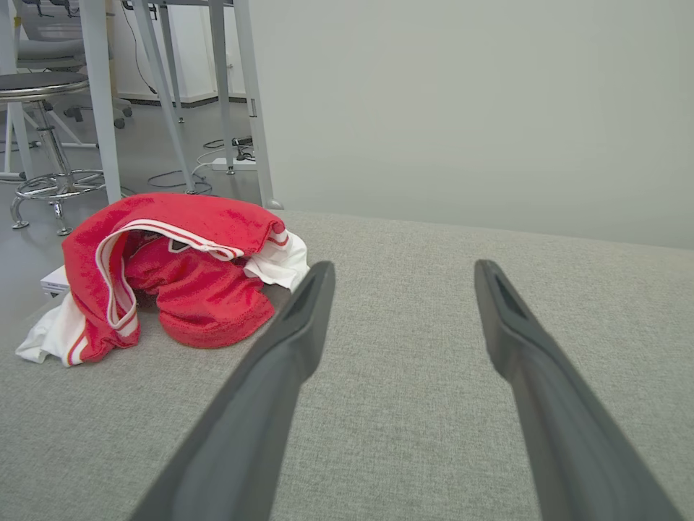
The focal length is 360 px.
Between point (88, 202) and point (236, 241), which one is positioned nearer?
point (236, 241)

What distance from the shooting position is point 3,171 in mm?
1630

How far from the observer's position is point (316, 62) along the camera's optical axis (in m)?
0.613

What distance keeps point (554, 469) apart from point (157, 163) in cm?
205.1

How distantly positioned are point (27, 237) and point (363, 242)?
1350mm

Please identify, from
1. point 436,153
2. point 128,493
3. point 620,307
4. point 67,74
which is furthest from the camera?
point 67,74

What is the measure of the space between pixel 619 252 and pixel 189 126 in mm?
2625

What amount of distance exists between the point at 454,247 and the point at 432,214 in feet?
1.071

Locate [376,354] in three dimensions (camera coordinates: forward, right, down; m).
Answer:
(0.265, 0.022, 0.071)

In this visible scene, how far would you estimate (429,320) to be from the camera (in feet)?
0.961

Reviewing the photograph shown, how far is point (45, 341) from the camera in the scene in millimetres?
281

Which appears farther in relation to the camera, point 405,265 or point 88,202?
point 88,202

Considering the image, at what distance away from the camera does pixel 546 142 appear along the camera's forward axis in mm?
566

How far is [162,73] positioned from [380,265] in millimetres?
1368

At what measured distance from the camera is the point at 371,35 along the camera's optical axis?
562mm

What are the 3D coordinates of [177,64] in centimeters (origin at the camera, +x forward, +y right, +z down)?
(265.9, -124.4, -144.9)

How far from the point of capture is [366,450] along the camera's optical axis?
21.0cm

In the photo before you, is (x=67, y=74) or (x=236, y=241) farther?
(x=67, y=74)

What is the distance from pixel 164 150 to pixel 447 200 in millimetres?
1814

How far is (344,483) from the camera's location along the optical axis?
19.8 centimetres

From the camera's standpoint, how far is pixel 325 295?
0.094 m

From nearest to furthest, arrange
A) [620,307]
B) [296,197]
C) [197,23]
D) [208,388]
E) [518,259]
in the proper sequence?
[208,388], [620,307], [518,259], [296,197], [197,23]

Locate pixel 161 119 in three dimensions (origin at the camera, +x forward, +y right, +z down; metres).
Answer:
(2.572, -1.295, -0.996)
